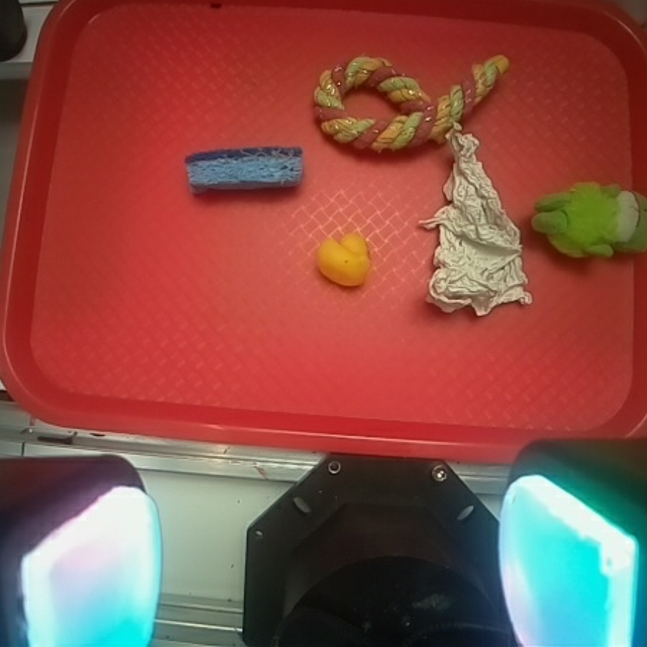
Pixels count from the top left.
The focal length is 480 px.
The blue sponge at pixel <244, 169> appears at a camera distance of twenty-eight centimetres.
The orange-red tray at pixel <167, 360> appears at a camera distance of twenty-nine centimetres.
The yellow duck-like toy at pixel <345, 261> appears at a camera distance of twenty-eight centimetres.
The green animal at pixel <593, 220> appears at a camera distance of twenty-seven centimetres.
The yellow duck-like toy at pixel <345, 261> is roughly three centimetres across.
